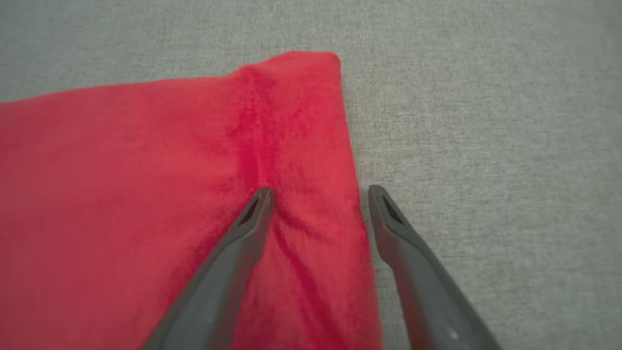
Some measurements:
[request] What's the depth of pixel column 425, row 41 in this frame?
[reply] 13.3 centimetres.
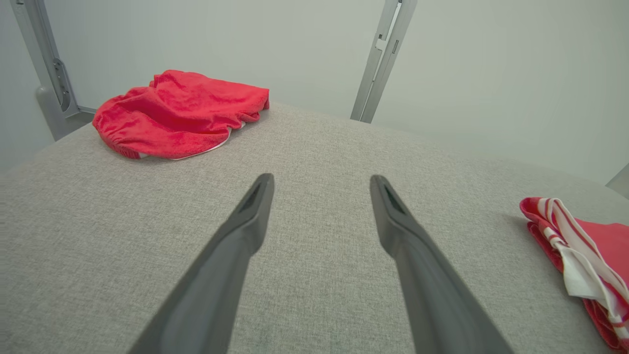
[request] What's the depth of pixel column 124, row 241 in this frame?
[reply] 18.6 centimetres.
